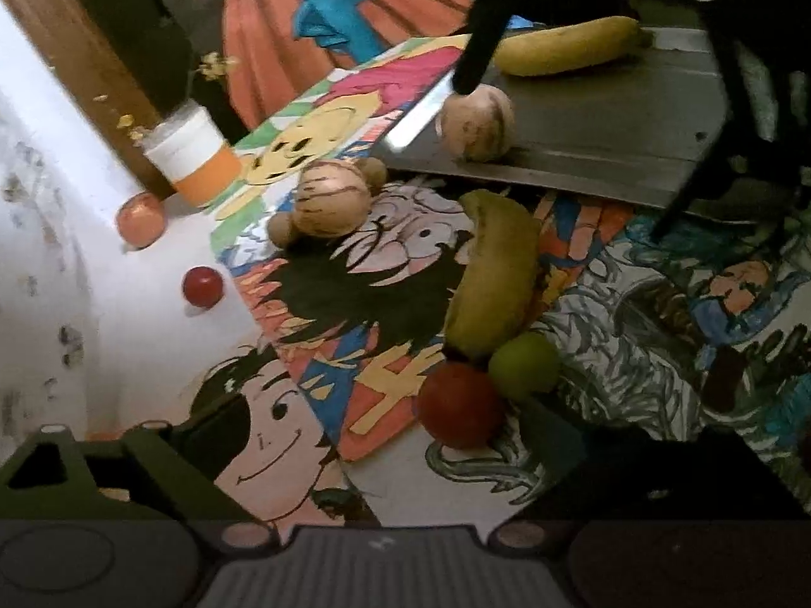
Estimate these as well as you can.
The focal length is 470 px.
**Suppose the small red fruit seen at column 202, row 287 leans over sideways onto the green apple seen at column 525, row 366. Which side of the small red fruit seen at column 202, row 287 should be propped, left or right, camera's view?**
Right.

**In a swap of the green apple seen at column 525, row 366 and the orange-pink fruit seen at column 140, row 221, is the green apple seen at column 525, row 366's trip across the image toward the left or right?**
Left.

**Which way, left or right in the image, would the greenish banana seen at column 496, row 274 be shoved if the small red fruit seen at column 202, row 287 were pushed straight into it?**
Right.

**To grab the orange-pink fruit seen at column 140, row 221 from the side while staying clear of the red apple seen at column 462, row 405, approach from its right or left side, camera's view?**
Left.

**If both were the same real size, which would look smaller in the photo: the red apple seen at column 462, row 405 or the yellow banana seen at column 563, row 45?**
The yellow banana.

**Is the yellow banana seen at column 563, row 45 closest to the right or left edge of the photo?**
Right.

